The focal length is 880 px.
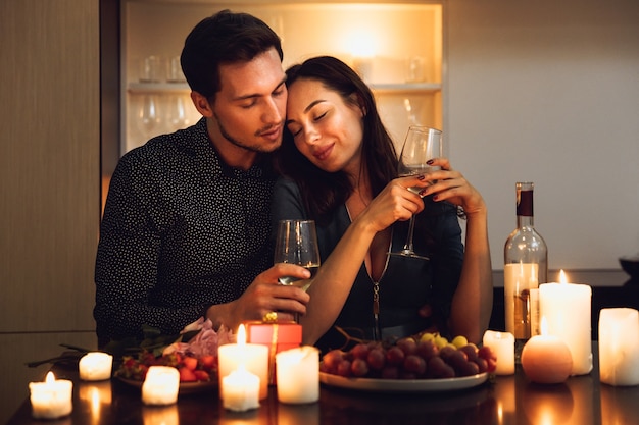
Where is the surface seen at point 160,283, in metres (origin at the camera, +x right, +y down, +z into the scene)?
(-0.38, 0.17, 2.10)

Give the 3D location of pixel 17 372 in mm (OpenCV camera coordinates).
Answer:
(-810, 430, 2371)

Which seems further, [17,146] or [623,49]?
[623,49]

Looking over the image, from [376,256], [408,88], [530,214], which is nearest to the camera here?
[530,214]

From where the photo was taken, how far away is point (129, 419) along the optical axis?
1.11m

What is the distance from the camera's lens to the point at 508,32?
12.3 ft

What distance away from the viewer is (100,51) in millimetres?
3127

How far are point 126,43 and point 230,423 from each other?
275 cm

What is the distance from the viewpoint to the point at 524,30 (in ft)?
12.3

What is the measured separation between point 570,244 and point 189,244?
7.37ft

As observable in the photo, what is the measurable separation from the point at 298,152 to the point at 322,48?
5.62 ft

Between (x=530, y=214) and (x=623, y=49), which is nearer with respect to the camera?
(x=530, y=214)

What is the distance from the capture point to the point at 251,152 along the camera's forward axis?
2135mm

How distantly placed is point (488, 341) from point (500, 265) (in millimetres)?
2417

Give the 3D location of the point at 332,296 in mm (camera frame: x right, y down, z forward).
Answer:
(26, 169, 1782)

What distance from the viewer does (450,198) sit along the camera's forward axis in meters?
1.73

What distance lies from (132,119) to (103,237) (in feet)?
5.26

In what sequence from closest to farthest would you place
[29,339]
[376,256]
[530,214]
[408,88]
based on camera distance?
[530,214]
[376,256]
[29,339]
[408,88]

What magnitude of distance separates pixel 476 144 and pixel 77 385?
270cm

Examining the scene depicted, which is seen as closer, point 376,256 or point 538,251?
point 538,251

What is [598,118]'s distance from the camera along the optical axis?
12.5ft

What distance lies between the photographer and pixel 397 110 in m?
3.75

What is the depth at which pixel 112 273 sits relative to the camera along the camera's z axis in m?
2.03
